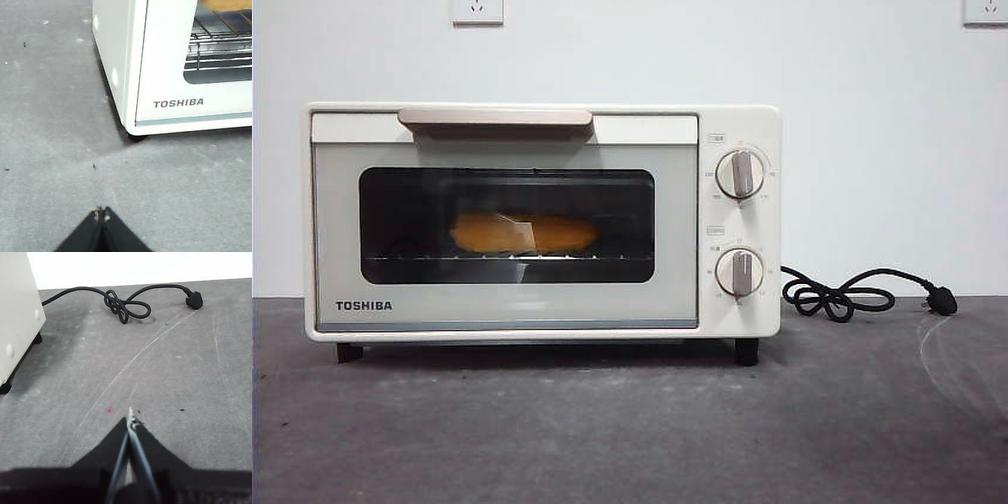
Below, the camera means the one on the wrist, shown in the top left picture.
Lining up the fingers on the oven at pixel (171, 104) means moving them 0.055 m right and 0.010 m up.
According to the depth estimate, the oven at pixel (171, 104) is 0.271 m from the camera.
